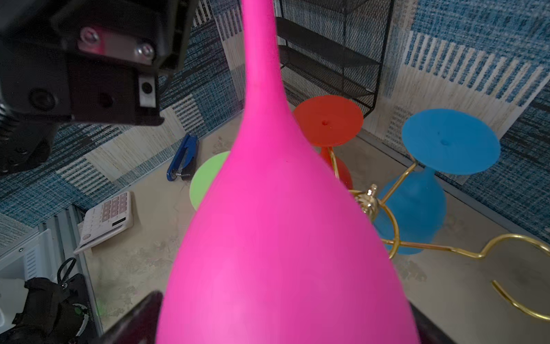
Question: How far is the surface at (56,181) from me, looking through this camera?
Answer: approx. 59.9 centimetres

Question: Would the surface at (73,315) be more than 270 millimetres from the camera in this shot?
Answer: yes

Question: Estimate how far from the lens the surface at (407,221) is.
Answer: approx. 26.7 centimetres

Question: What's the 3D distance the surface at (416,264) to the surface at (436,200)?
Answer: approx. 23.5 centimetres

